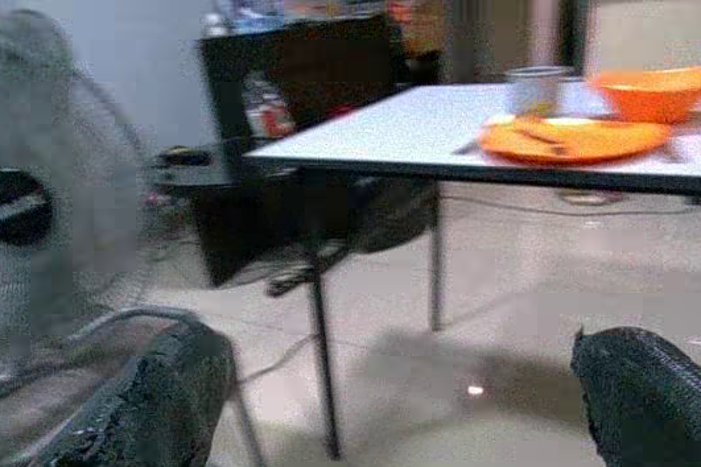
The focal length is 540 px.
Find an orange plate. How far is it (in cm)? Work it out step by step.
Location: (498, 141)
Edges: (481, 140), (663, 143)
Size in pixels = sqrt((663 - 481)^2 + (143 - 140)^2) = 182 px
True size ≈ 21.6 cm
Distance from the camera = focal length * true size / size in pixels = 540 * 21.6 / 182 = 64.1 cm
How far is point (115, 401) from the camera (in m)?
0.070
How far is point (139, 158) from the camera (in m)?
0.820
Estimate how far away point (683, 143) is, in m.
0.652
